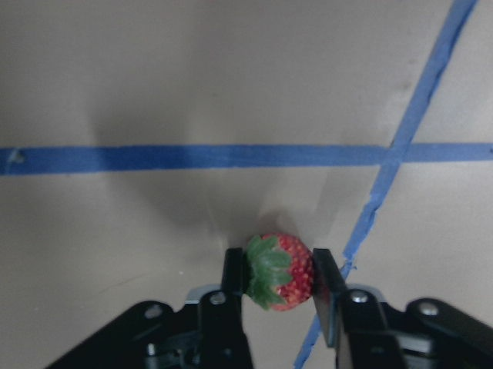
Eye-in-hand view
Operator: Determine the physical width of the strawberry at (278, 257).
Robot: 0.025 meters
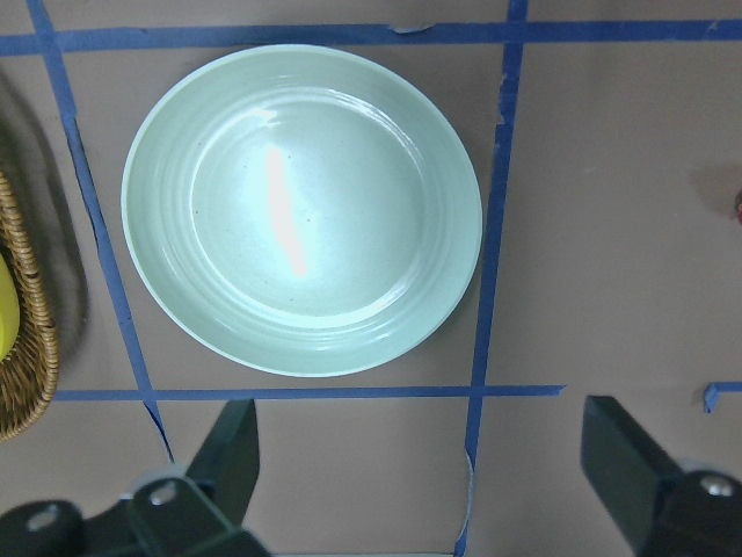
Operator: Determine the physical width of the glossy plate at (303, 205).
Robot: 0.192 meters
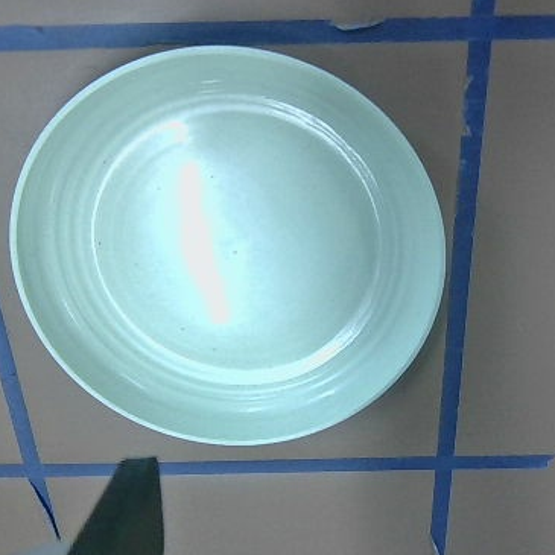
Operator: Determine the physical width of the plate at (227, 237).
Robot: 0.193 meters
